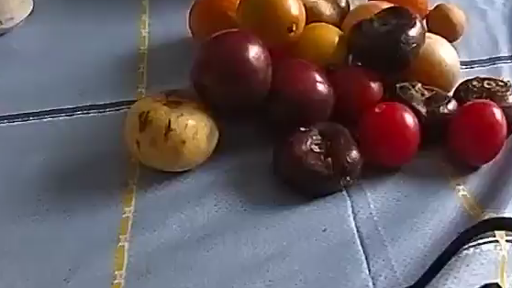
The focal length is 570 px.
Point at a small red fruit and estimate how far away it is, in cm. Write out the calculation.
Position in the image: (389, 131)
Endpoints: (388, 102), (388, 167)
Apparent size = 167 - 102 = 65 px
Real size ~ 3.1 cm
Depth = focal length * real size / apparent size = 570 * 3.1 / 65 = 27.2 cm
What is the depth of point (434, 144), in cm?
28.1
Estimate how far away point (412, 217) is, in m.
0.241
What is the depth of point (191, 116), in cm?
26.4
